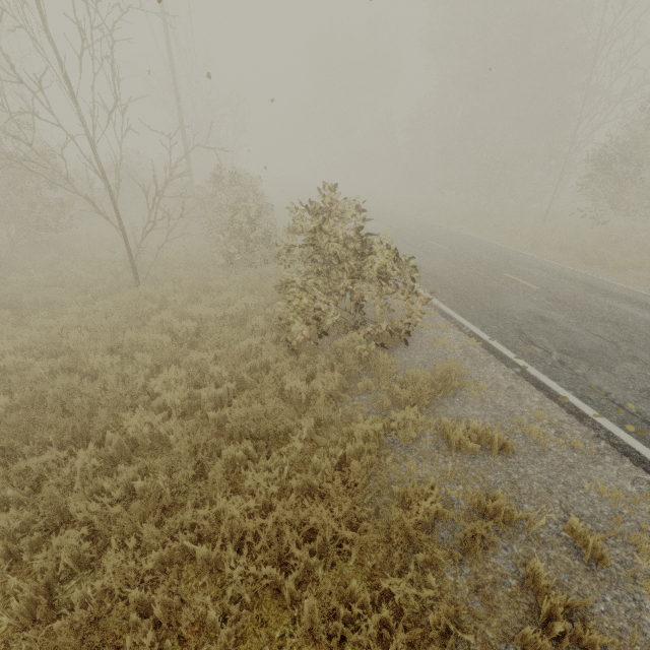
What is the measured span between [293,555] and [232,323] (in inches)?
228

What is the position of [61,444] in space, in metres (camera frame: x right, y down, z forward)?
(-3.83, 1.73, 4.72)

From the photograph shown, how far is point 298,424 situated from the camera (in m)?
5.21

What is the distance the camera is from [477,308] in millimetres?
8945

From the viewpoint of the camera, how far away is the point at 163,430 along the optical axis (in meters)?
4.82

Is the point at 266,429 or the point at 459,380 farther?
the point at 459,380

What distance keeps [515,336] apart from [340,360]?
4251 millimetres

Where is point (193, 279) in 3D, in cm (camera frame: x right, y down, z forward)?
(-391, -134, 966)

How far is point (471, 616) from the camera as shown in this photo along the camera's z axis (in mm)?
3105

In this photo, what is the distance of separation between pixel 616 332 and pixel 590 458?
4.63 metres

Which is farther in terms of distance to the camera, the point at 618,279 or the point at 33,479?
the point at 618,279

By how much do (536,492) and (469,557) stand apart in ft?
4.65

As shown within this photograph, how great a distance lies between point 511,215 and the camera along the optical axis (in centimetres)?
2477

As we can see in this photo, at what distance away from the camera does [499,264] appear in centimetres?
1256

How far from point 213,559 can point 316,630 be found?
48.8 inches

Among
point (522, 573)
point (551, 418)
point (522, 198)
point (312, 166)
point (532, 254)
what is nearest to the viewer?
point (522, 573)

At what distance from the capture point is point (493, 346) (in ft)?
23.8

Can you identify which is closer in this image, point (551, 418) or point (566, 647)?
point (566, 647)

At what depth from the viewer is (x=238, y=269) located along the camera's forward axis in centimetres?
1205

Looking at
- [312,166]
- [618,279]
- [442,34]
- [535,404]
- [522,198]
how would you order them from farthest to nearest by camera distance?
[312,166] > [442,34] > [522,198] > [618,279] > [535,404]
